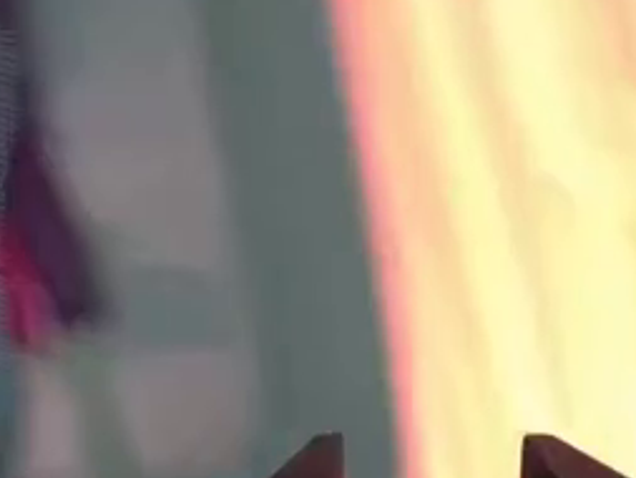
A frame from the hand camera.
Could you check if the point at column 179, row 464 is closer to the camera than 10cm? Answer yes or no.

No.

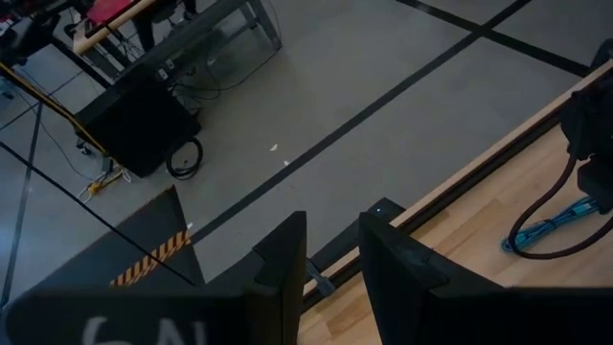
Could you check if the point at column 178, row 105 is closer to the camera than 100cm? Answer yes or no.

No.

